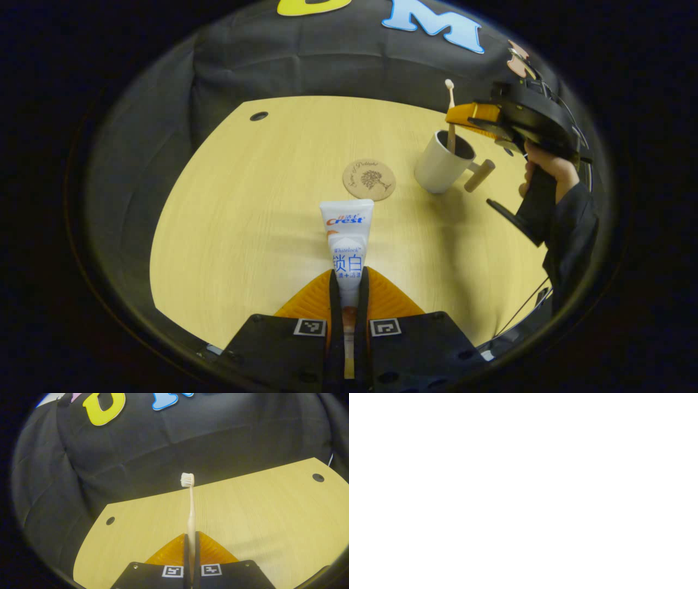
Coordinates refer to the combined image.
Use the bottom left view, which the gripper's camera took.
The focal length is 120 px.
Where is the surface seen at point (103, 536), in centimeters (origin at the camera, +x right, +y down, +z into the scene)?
(-29.3, 21.0, 39.4)

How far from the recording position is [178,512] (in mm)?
378

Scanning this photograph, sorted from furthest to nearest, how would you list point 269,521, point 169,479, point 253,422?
point 169,479
point 253,422
point 269,521

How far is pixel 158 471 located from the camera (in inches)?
19.77

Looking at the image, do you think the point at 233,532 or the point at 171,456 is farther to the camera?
the point at 171,456

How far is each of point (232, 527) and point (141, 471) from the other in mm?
445

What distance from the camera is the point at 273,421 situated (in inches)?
10.10

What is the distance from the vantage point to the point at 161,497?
49.5cm

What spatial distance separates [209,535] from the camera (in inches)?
10.42

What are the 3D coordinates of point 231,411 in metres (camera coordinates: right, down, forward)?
(0.187, -0.307, 0.291)

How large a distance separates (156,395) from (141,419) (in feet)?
0.415

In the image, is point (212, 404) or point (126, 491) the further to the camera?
point (126, 491)

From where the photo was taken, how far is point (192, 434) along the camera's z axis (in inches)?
14.95

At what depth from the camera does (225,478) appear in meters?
0.445

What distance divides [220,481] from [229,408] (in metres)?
0.320

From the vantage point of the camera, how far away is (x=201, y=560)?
0.086m

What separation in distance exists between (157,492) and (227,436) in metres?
0.414
